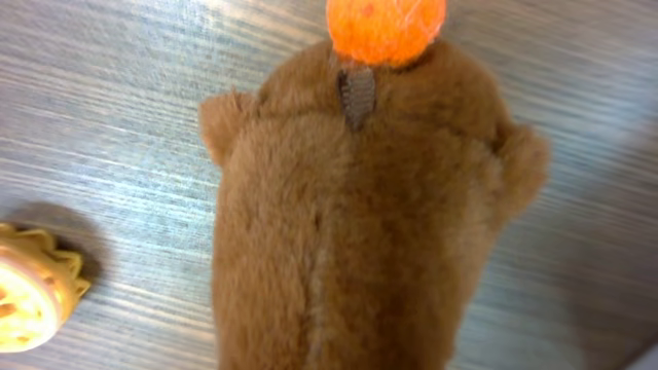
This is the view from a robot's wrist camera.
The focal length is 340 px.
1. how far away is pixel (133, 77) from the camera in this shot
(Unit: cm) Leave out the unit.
11.8
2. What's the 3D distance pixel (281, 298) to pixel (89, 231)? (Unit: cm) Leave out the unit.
12.6
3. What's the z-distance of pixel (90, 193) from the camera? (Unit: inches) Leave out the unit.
5.4
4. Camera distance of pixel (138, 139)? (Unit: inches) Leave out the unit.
5.0
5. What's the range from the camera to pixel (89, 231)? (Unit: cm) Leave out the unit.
14.4
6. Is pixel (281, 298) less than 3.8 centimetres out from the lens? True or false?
False
